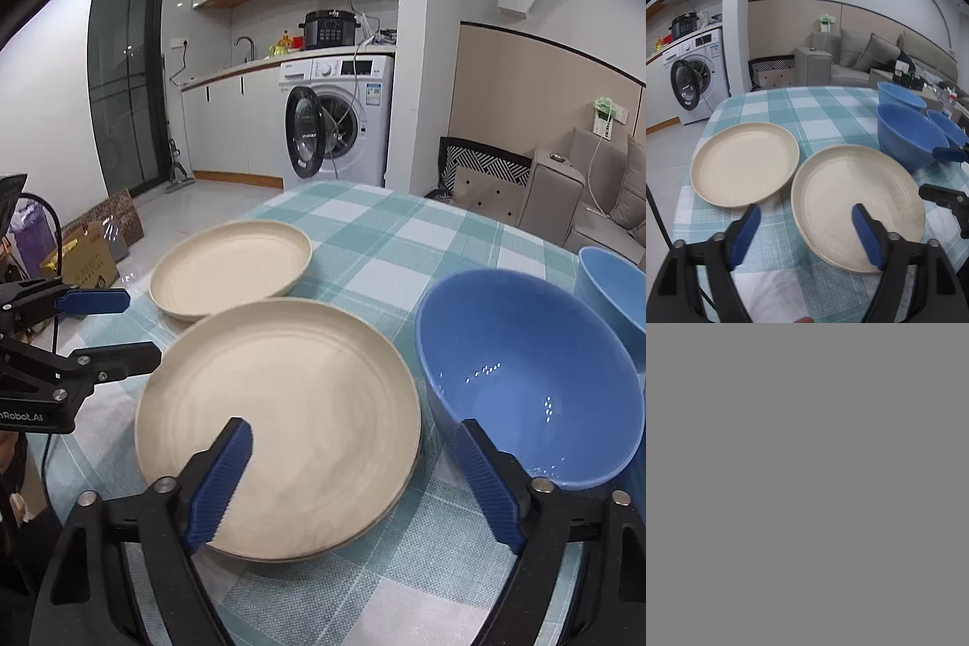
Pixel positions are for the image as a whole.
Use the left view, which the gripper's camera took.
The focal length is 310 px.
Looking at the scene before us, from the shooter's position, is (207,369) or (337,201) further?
(337,201)

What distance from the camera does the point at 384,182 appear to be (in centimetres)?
134.5

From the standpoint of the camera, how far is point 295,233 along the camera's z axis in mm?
374

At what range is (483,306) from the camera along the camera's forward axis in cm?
20.4

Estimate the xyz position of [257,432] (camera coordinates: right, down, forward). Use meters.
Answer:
(-0.047, 0.076, 0.201)

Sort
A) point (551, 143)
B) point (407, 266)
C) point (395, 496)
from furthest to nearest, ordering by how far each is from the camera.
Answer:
point (551, 143) > point (407, 266) > point (395, 496)

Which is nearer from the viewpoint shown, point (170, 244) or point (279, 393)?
point (279, 393)

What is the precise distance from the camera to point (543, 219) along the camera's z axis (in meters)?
0.789

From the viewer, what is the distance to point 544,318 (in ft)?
0.634

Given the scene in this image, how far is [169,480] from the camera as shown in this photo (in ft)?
0.227

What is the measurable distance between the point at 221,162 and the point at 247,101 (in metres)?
0.586

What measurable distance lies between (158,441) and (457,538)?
0.704 feet

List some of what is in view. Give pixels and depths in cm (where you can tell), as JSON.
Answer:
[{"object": "washing machine", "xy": [340, 120], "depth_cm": 120.6}, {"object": "grey sofa", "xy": [595, 170]}]

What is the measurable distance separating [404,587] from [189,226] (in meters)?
1.805

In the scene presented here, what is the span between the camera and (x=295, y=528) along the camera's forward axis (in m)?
0.145

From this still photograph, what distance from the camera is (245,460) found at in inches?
4.01

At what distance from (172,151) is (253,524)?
8.746ft

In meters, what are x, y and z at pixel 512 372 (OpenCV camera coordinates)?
(0.149, 0.038, 0.205)
